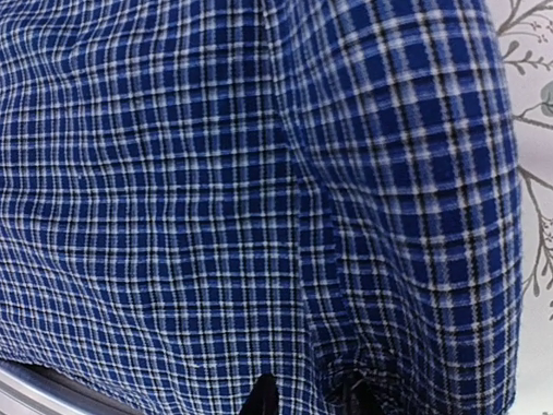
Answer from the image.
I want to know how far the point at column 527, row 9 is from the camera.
The point at column 527, row 9 sits about 7.9cm away.

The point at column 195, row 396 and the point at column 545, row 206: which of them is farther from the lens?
The point at column 195, row 396 is further.

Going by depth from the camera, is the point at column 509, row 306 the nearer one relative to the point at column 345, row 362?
yes

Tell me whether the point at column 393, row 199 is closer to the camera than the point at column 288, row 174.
yes

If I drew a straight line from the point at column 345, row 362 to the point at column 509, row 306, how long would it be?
Somewhere around 5.2cm.

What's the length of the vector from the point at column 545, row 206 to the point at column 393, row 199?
6.8cm

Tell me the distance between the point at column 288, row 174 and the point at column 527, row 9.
They're about 8.5cm apart.

